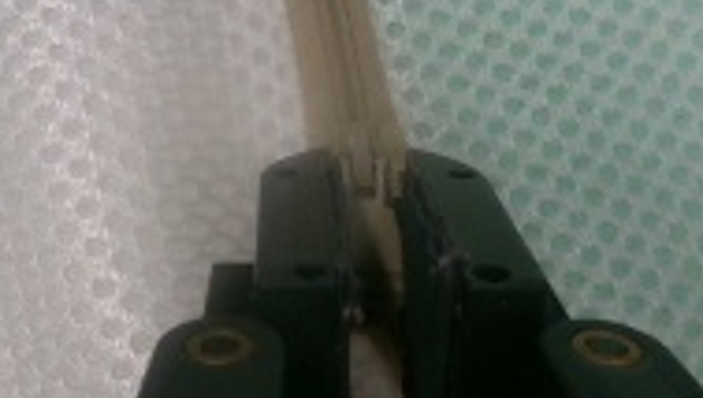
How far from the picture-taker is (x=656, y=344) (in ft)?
0.230

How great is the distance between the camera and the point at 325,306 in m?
0.074

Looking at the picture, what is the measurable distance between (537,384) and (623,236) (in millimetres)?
38

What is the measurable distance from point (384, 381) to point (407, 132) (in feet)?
0.101

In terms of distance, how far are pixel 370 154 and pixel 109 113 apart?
3.3 centimetres

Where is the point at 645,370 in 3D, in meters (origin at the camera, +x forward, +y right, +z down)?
(0.067, 0.023, 0.014)

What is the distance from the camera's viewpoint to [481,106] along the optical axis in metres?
0.104

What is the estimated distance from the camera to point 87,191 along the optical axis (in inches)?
3.83

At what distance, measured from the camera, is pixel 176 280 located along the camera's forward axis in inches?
3.75

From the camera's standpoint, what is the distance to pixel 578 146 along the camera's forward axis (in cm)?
10.4

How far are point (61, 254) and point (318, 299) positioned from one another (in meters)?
0.039

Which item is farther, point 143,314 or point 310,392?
point 143,314

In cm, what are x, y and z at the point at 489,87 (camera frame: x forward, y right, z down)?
(10.5, 1.7, -1.4)

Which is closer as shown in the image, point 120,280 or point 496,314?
point 496,314

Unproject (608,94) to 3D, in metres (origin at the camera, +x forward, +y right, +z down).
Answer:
(0.106, 0.033, -0.013)

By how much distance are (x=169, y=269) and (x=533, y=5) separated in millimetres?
59

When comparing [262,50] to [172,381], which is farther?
[262,50]

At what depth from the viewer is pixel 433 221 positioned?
84 mm

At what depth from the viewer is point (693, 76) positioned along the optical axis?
0.109 m

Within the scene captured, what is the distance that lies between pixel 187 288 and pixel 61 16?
0.040m

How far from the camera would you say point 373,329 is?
9.6 cm
